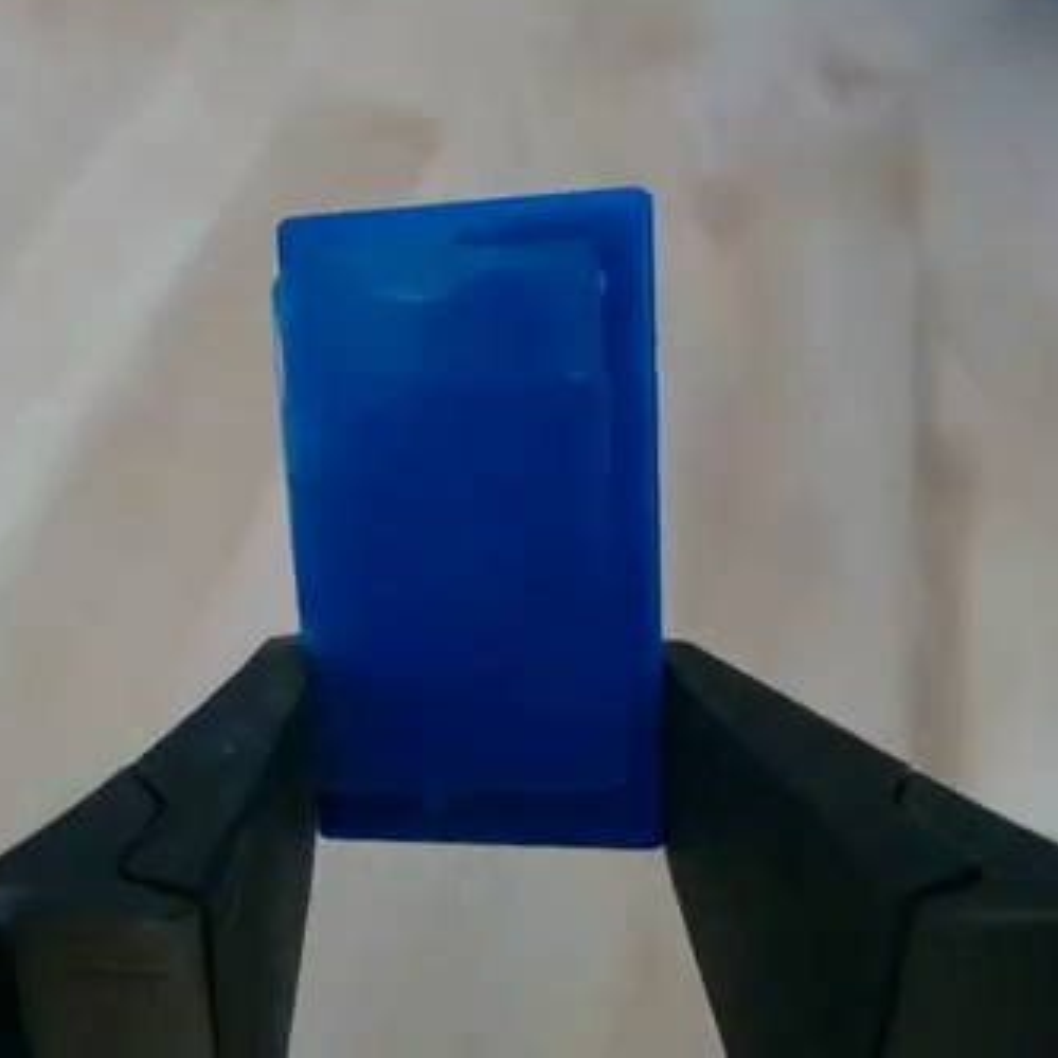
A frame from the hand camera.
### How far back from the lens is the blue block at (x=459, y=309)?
91 mm.

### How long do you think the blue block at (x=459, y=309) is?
58 mm.

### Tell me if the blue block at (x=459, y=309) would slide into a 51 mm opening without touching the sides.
Yep.

